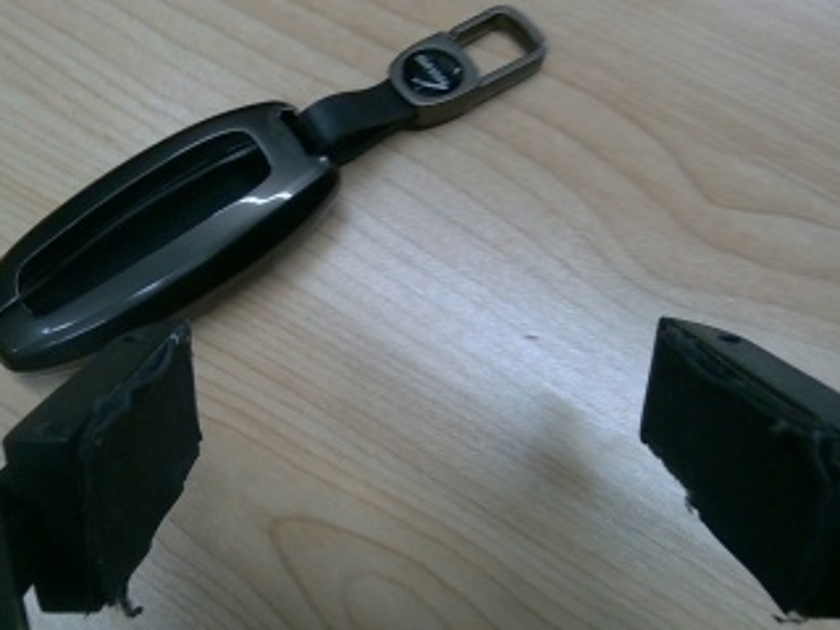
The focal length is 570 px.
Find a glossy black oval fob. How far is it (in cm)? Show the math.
Location: (187, 216)
Endpoints: (218, 115), (293, 232)
Size in the image = √((293 - 218)² + (232 - 115)²) = 139 px
True size ≈ 3.4 cm
Depth = focal length · true size / size in the image = 570 · 3.4 / 139 = 13.9 cm
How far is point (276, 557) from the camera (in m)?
0.12
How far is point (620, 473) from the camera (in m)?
0.12
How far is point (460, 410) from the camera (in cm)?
12.9
